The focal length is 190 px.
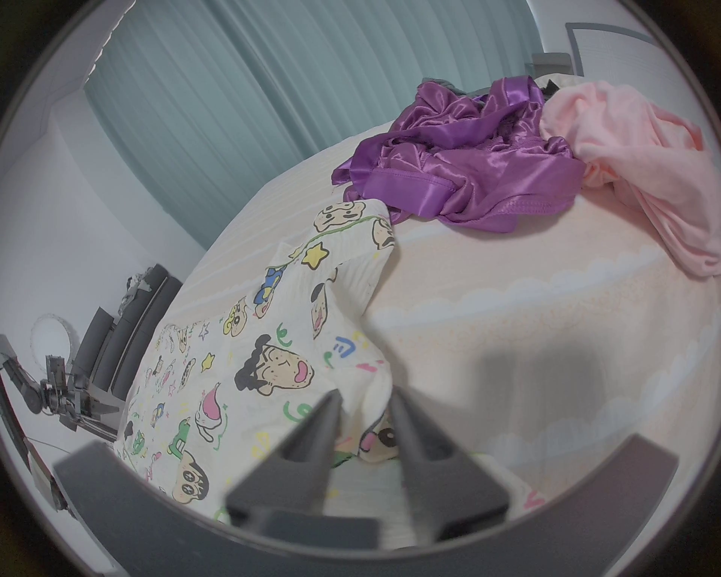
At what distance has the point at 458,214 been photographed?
0.130 metres

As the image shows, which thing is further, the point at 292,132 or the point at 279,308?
the point at 292,132

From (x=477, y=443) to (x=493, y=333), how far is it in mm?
53

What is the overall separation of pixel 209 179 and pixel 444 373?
195.8cm

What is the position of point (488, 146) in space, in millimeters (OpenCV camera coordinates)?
(123, -136, 139)

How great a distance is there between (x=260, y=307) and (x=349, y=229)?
9.9 centimetres

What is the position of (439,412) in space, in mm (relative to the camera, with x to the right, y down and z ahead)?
(36, 56, 76)

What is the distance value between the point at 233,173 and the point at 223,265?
138.9cm

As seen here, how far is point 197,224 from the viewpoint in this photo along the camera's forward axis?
153.6 cm

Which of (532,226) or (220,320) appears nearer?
(532,226)

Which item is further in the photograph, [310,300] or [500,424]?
[310,300]

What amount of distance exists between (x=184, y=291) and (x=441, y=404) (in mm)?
636

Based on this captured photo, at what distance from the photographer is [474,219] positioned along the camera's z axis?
0.115m

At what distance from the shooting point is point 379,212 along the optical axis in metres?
0.164

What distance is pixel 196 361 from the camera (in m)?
0.179

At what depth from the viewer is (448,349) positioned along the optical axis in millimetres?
93

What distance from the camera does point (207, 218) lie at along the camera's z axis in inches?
59.08

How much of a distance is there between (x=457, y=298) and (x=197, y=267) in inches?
28.66

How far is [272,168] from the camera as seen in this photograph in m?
1.199

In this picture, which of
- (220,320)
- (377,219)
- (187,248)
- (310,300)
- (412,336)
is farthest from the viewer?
(187,248)

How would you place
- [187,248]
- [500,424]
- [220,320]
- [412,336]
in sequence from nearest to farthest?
[500,424] → [412,336] → [220,320] → [187,248]

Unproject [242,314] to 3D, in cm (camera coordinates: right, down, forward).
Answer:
(-11.5, 2.5, 17.0)

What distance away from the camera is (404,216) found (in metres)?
0.172
